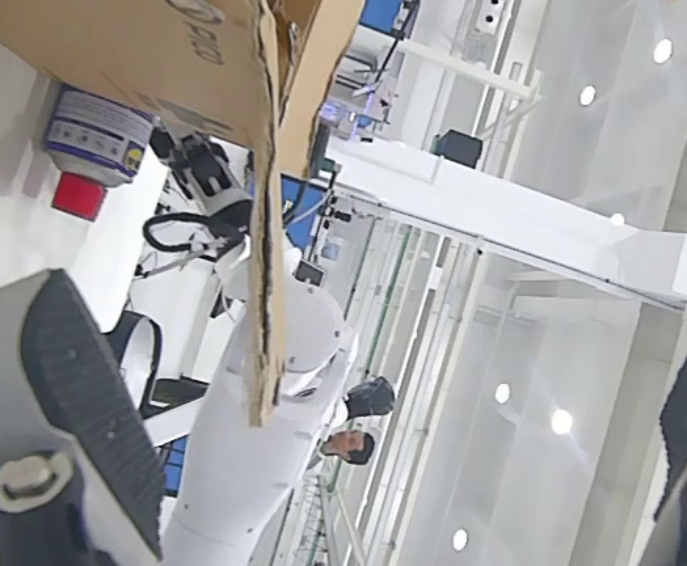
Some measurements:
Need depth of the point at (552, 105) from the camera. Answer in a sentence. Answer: The point at (552, 105) lies at roughly 648.7 cm from the camera.
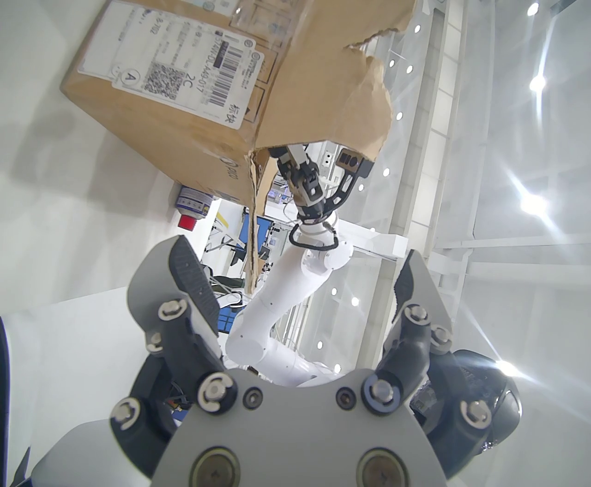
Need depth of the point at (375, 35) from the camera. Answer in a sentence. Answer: The point at (375, 35) lies at roughly 12.9 cm from the camera.
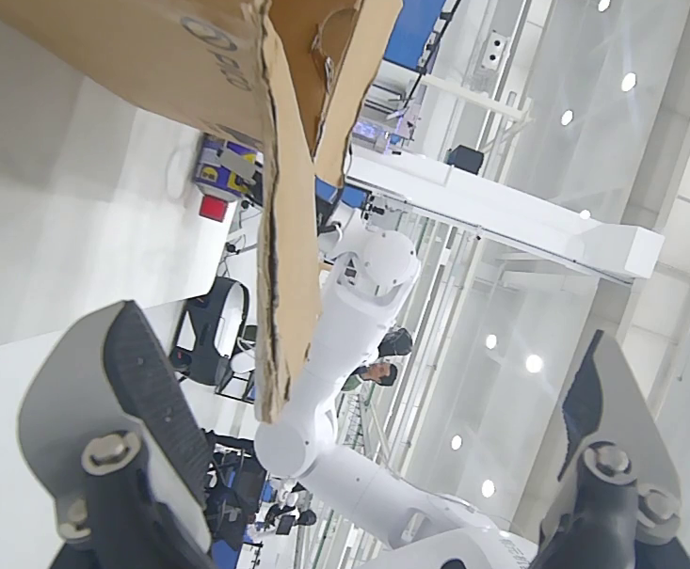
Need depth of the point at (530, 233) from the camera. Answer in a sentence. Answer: The point at (530, 233) lies at roughly 578.6 cm from the camera.
